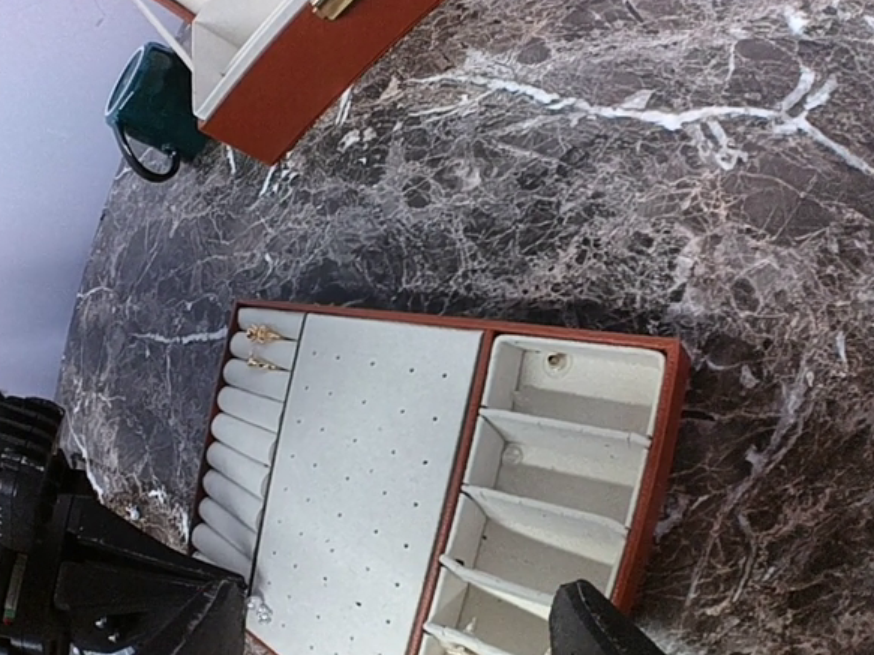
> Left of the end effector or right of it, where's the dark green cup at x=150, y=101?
Left
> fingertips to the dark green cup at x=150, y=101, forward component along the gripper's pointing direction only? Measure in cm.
34 cm
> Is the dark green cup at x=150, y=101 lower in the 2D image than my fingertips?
No
